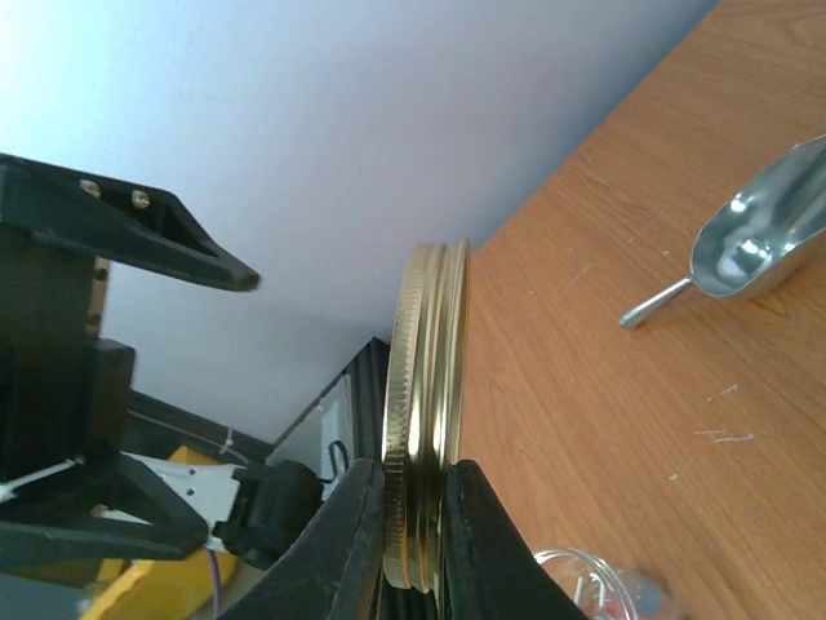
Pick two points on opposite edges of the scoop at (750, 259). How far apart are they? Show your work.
Real size: about 5.7 cm
Opposite edges: (712, 218), (775, 286)
Size in the image = sqrt((775 - 712)^2 + (286 - 218)^2) = 93 px
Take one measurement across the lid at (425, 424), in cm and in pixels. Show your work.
Real size: about 1.4 cm
Opposite edges: (383, 421), (460, 427)
Size in the image = sqrt((460 - 383)^2 + (427 - 421)^2) = 77 px
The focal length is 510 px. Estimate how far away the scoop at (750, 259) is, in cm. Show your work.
Distance from the camera = focal length * real size / size in the image = 510 * 5.7 / 93 = 31.3 cm
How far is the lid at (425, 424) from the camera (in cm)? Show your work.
Distance from the camera = focal length * real size / size in the image = 510 * 1.4 / 77 = 9.3 cm
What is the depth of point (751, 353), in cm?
30.7
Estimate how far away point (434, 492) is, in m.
0.089
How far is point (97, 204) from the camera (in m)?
0.159
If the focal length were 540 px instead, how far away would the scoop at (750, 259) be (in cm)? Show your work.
Distance from the camera = focal length * real size / size in the image = 540 * 5.7 / 93 = 33.1 cm
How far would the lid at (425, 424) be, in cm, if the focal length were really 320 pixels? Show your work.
Distance from the camera = focal length * real size / size in the image = 320 * 1.4 / 77 = 5.8 cm
